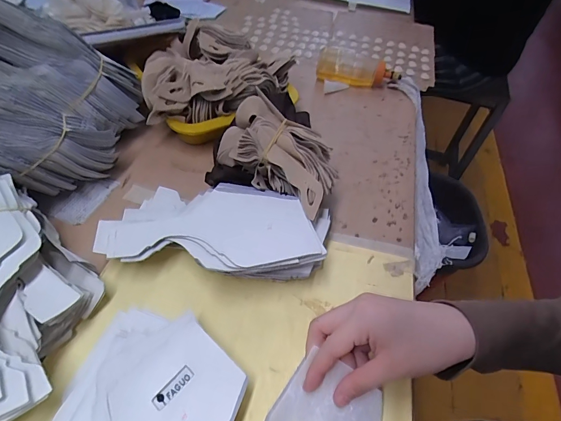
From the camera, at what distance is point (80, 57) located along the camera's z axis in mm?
404

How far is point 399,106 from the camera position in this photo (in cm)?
58.3

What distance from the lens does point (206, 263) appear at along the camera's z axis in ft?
1.072

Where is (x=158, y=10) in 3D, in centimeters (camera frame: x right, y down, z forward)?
(-24.4, -40.1, 70.7)

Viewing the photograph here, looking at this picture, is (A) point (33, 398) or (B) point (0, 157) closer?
(A) point (33, 398)

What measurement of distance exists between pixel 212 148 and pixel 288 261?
221 mm

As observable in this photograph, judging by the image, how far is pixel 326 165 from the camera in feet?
1.296

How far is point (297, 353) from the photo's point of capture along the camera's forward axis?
32.2cm

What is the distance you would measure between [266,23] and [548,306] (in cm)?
78.5

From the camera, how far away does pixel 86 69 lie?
40.7 cm

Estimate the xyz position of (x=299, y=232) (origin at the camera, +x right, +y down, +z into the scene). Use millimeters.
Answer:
(19, 22, 356)

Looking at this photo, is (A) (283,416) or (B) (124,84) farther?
(B) (124,84)

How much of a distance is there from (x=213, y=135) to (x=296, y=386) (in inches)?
12.56

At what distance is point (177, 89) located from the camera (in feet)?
1.450

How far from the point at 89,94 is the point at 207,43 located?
18.4 centimetres

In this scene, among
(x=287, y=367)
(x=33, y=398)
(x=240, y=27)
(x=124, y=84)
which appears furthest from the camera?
(x=240, y=27)

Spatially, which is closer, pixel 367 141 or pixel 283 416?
pixel 283 416

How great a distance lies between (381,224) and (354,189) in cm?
6.0

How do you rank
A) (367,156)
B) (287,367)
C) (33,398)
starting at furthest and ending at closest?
(367,156)
(287,367)
(33,398)

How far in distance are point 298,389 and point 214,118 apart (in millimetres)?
337

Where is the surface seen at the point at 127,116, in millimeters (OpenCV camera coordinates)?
(-198, -122, 455)

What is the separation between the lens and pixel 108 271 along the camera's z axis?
360mm

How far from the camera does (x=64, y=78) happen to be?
1.290 ft
